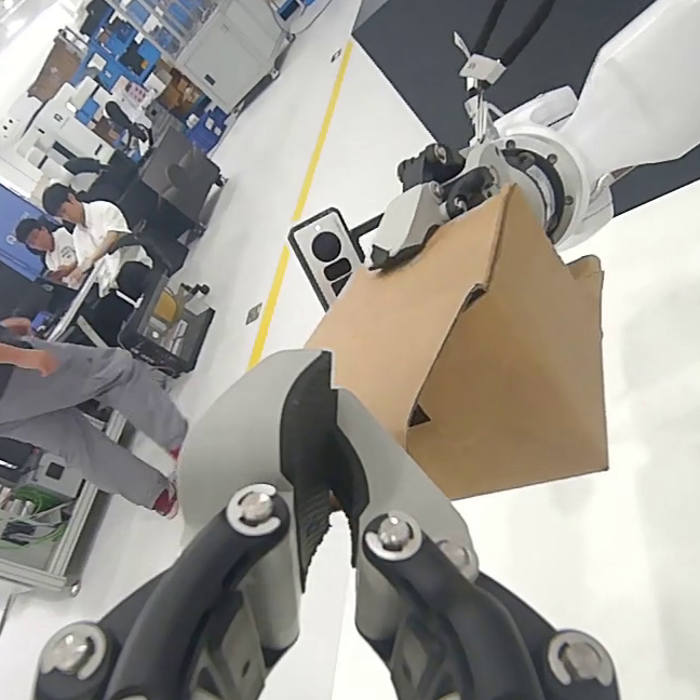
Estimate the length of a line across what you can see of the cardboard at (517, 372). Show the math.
Real size ≈ 9.6 cm
Edges: (408, 263), (607, 463)
Apparent size = √((607 − 408)² + (463 − 263)²) = 282 px
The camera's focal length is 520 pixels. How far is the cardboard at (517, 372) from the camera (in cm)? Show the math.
Distance = focal length × real size ÷ apparent size = 520 × 9.6 ÷ 282 = 17.7 cm
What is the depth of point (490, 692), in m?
0.066
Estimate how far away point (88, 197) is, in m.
3.928
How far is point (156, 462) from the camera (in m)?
2.860
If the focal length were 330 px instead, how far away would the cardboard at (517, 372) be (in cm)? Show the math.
Distance = focal length × real size ÷ apparent size = 330 × 9.6 ÷ 282 = 11.2 cm
